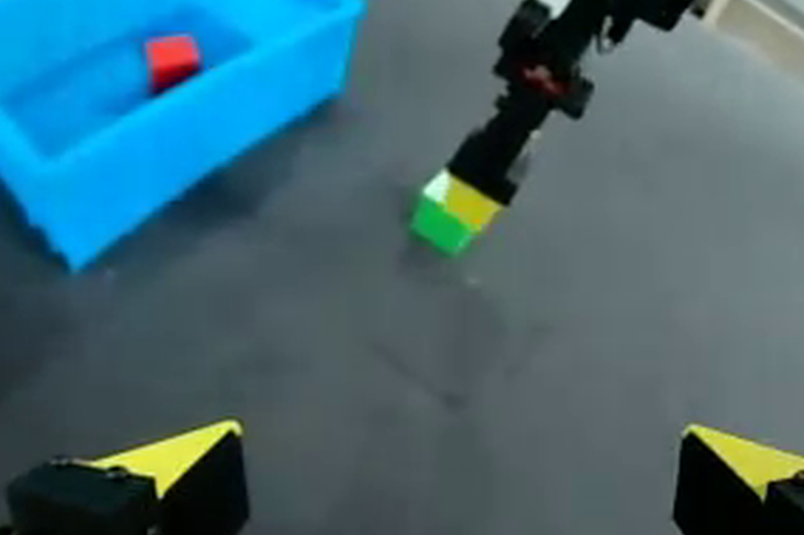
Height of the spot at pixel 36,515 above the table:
15.6 centimeters.
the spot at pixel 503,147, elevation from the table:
11.1 centimeters.
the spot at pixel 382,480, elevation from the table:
0.0 centimeters.
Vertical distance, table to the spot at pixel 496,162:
10.5 centimeters.
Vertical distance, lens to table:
24.0 centimeters.
